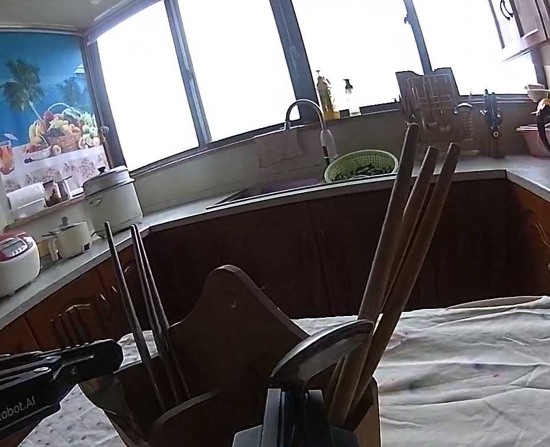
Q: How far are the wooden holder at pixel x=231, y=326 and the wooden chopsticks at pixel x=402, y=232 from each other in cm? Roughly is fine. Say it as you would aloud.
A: Ten centimetres.
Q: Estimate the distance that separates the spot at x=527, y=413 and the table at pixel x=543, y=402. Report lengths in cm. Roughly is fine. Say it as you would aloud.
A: Two centimetres.
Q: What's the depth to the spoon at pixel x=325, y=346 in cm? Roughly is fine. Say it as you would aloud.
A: Ten centimetres.
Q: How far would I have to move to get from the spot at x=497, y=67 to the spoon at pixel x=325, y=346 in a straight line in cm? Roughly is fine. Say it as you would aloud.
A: Two hundred six centimetres.
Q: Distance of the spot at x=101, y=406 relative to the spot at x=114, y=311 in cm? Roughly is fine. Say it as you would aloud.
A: One hundred twenty-one centimetres.
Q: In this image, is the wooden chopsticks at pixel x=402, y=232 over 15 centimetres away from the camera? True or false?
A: False.
